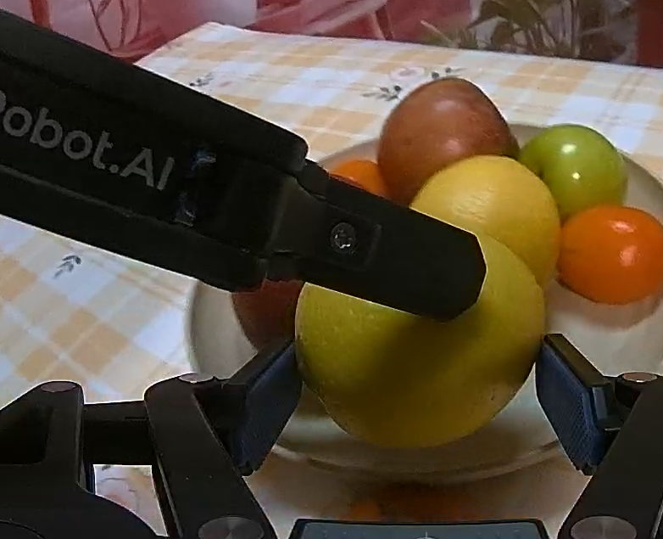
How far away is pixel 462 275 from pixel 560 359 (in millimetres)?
26

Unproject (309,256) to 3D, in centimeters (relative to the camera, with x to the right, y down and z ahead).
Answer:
(-0.3, -0.2, 9.5)

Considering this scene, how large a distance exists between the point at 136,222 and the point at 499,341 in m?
0.08

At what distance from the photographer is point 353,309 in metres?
0.12

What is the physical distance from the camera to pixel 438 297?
0.12m

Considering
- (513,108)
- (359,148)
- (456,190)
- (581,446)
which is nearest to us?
(581,446)

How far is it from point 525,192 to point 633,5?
31.78 inches

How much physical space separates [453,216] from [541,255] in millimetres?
32

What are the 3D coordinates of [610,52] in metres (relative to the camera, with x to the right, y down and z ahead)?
(0.415, -0.323, 0.845)

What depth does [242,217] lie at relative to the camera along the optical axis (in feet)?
0.24

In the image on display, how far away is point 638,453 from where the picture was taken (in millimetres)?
72

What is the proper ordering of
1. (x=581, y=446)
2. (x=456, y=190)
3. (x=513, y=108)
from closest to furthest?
(x=581, y=446), (x=456, y=190), (x=513, y=108)

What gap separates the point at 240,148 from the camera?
0.07 meters

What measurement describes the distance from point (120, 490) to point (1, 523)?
0.17 meters

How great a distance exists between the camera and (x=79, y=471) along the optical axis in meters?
0.07

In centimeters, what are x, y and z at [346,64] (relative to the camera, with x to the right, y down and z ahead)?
(0.9, -15.5, 46.7)

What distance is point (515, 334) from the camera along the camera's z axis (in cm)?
12.5

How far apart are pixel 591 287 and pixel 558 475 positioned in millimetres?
70

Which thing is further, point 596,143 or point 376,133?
point 376,133

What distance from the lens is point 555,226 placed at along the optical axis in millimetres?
203

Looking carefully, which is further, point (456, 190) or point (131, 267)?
point (131, 267)

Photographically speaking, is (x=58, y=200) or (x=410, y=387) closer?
(x=58, y=200)

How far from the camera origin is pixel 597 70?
372 millimetres
